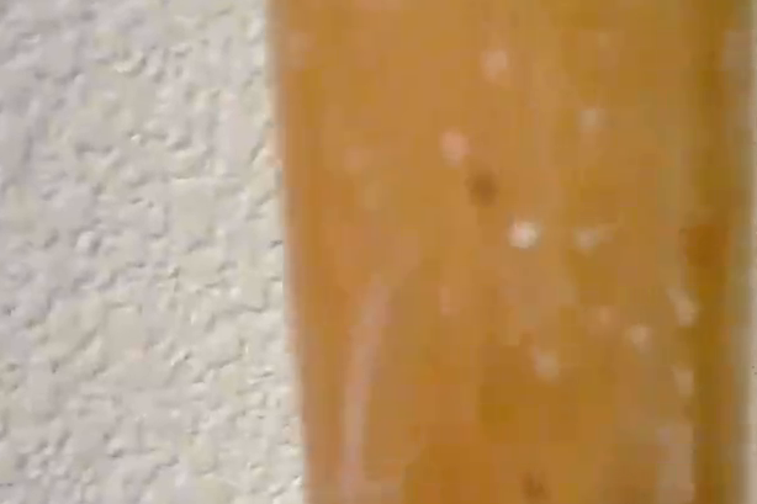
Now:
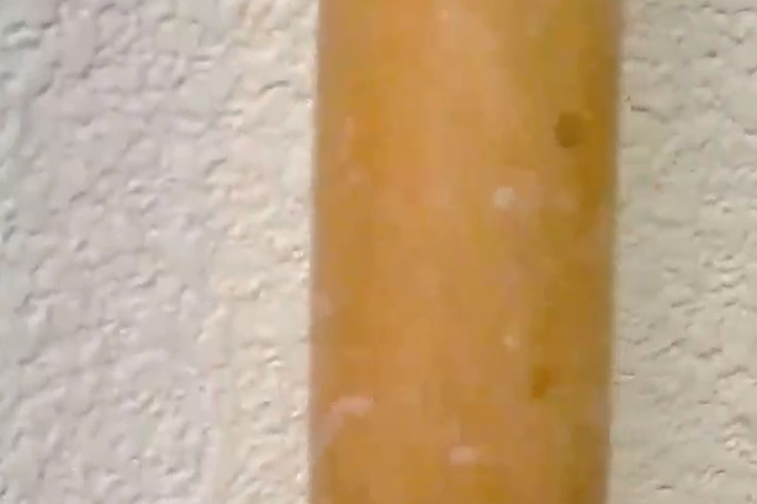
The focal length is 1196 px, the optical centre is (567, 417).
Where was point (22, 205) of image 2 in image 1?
out of view
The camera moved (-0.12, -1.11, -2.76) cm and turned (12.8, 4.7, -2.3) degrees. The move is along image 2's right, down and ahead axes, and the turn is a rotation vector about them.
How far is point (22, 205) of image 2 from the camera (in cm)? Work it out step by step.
Same point in image 1: out of view, so can't triangulate
Depth by eye ≈ 15.5 cm
